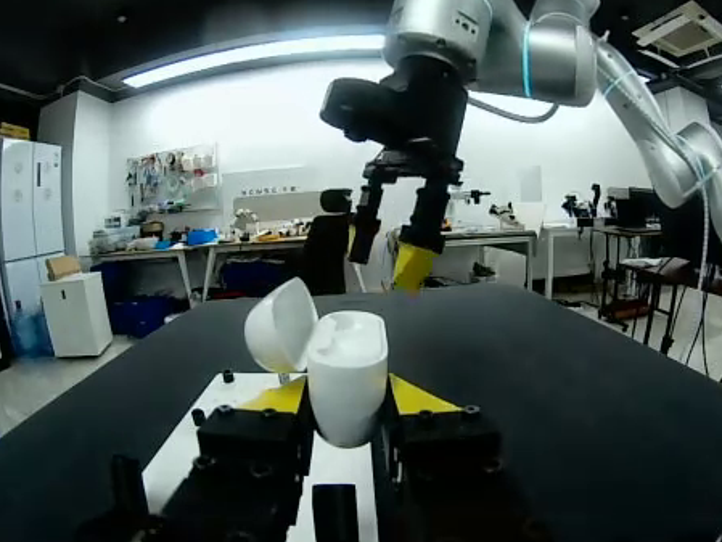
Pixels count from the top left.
The depth of the case at (346, 378) is 0.1 metres.
Relative to the camera, the spot at pixel (219, 4) sits at a depth of 2.2 metres.
The depth of the spot at pixel (513, 193) is 3.0 metres.
The difference in camera distance, the spot at pixel (254, 201) minus the spot at pixel (164, 362), is 2.6 metres.
Between the spot at pixel (597, 31) and the spot at pixel (571, 39), the more distant from the lens is the spot at pixel (597, 31).
